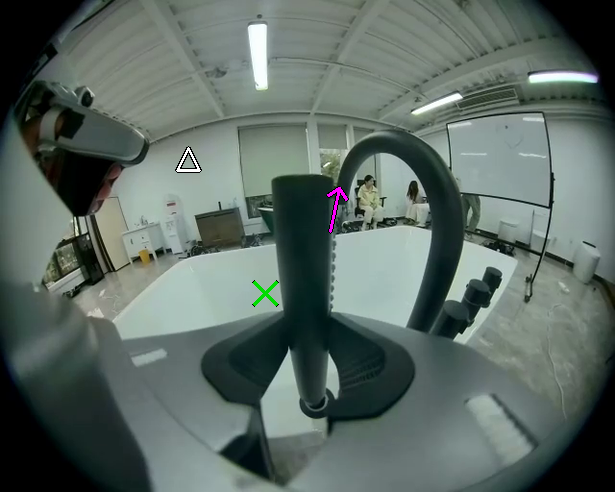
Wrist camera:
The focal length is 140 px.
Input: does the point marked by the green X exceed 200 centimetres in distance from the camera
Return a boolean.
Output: False
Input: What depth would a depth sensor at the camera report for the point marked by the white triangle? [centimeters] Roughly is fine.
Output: 228 centimetres.
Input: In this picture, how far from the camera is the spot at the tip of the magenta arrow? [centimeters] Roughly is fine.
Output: 22 centimetres.
